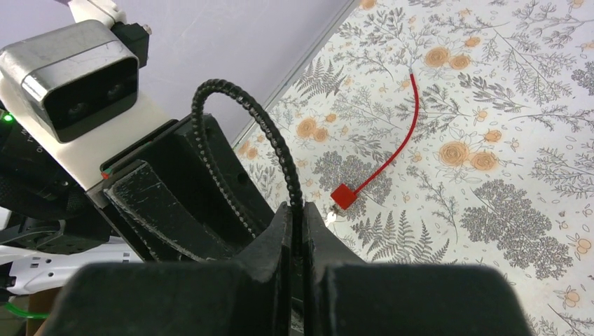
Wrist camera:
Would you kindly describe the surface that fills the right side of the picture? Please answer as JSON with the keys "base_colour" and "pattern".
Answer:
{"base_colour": "white", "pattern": "grey ferns and plants with orange flowers"}
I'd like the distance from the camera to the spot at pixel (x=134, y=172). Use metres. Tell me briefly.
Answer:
Close to 0.141 m.
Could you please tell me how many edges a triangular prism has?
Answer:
Nine edges
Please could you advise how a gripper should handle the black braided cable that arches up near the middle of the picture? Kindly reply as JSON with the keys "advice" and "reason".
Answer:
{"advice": "Avoid pulling, pinching or sharply bending it, and keep it clear of moving parts", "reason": "It could be damaged or come loose"}
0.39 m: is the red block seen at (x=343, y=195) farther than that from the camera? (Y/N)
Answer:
Y.
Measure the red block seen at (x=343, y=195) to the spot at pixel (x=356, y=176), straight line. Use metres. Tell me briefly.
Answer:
About 0.045 m.
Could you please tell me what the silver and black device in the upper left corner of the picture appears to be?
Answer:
A camera with dual lenses
